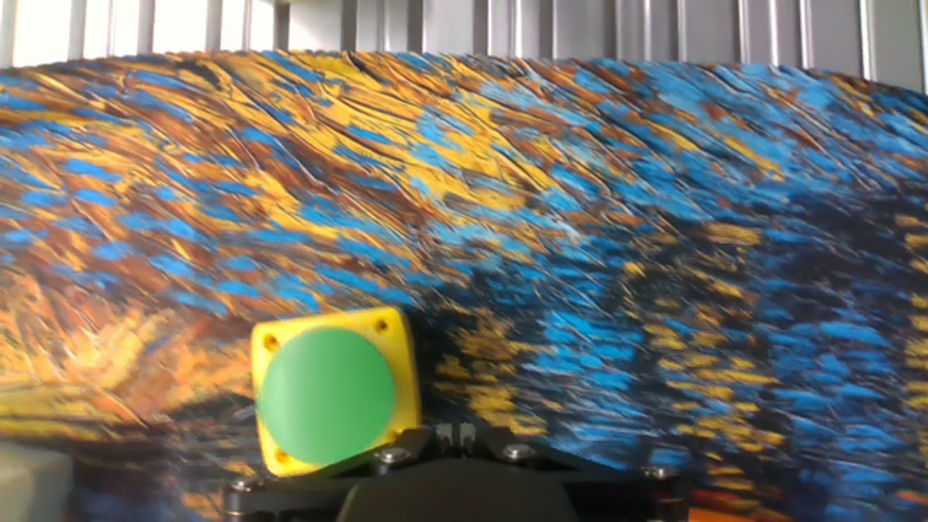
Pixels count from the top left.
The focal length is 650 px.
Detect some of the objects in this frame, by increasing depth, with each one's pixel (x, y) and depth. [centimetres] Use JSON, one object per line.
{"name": "yellow box with green button", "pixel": [328, 389], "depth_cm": 29.0}
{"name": "white plastic object", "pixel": [35, 485], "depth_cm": 32.9}

